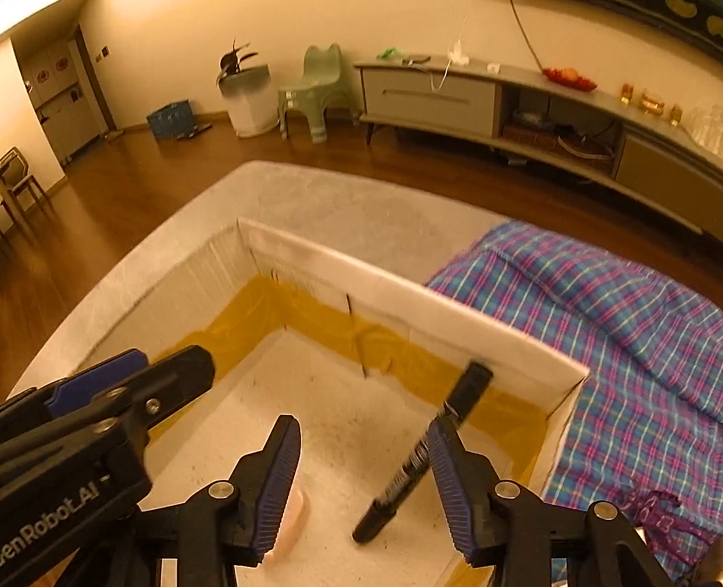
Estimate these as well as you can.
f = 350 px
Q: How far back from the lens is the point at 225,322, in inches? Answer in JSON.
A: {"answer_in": 9.3}
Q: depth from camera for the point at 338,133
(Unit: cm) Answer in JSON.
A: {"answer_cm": 181.4}
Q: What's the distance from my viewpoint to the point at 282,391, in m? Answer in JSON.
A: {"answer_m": 0.260}
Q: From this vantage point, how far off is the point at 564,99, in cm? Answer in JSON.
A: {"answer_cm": 92.1}
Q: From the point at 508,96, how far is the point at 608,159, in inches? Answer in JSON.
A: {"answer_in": 18.2}
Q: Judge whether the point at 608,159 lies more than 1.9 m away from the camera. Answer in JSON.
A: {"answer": false}
